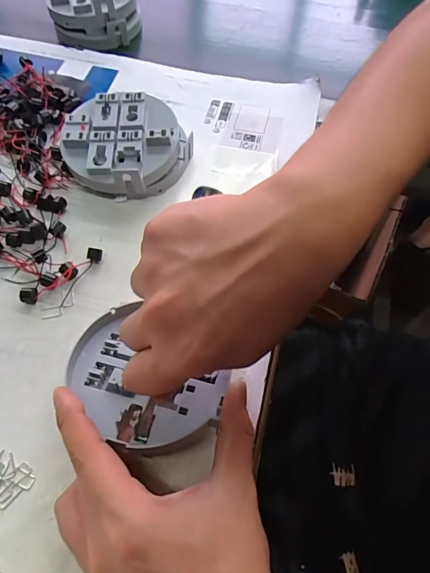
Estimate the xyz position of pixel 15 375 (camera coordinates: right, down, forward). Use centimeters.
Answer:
(-14.2, 6.3, 27.5)

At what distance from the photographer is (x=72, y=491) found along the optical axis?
212 mm

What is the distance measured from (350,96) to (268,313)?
0.427 feet

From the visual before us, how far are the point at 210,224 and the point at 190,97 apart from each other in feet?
0.96

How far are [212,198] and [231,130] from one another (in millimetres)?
225

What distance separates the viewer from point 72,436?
0.677 ft

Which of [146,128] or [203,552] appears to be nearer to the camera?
[203,552]

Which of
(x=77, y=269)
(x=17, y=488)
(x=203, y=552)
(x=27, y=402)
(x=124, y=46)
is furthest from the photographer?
(x=124, y=46)

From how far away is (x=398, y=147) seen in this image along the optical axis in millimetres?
204

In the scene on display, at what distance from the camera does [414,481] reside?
35.1 centimetres

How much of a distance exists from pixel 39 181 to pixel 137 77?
17.7 cm

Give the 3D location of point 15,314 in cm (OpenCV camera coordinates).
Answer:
(-15.3, 2.2, 29.6)

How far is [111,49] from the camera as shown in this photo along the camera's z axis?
46.7 centimetres

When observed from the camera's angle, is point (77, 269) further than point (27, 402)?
Yes

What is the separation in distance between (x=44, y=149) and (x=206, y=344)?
286 mm

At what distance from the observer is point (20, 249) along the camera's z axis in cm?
32.1

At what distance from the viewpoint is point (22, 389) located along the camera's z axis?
0.892ft

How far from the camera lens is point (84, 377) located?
255mm

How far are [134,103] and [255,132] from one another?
0.12 meters

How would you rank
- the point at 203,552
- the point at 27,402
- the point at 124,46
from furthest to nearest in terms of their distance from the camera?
the point at 124,46, the point at 27,402, the point at 203,552

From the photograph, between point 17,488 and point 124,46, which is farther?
point 124,46

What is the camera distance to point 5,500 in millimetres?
236

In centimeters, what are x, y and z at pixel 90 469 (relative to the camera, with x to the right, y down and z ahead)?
(-6.2, 9.1, 19.3)
